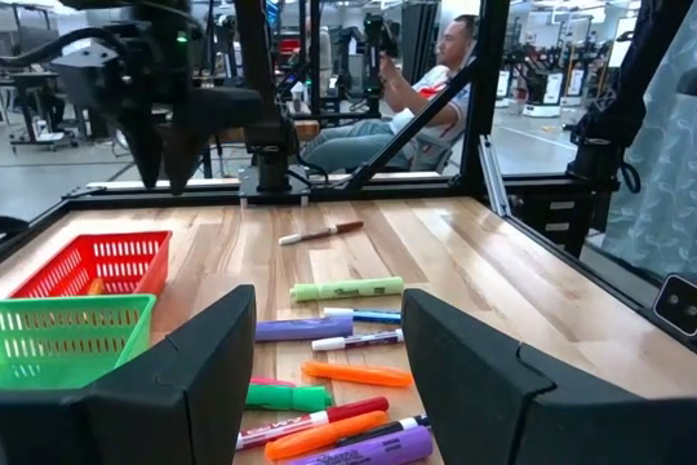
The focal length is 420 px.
fingers to the green basket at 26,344 forward along the approach axis: 8.1 inches
horizontal and vertical TCP correction for the green basket: 9.7 inches left, then 6.0 inches down
the marker at 254,437 offset left or right of the fingertips: 1.6 inches left
